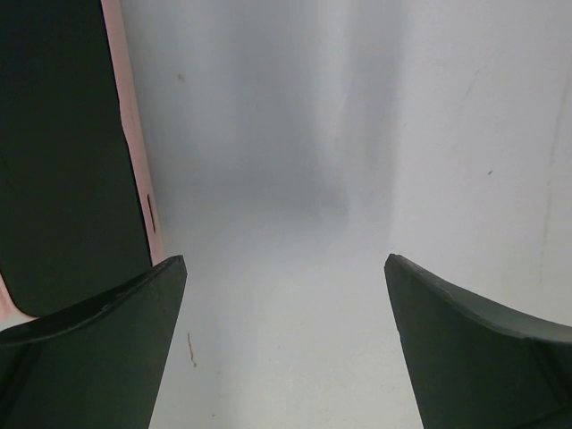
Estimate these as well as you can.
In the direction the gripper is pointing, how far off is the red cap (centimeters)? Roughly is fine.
Not in frame.
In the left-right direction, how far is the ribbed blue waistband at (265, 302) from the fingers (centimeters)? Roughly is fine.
Not in this picture.
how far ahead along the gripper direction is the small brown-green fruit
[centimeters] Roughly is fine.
Not in this picture.
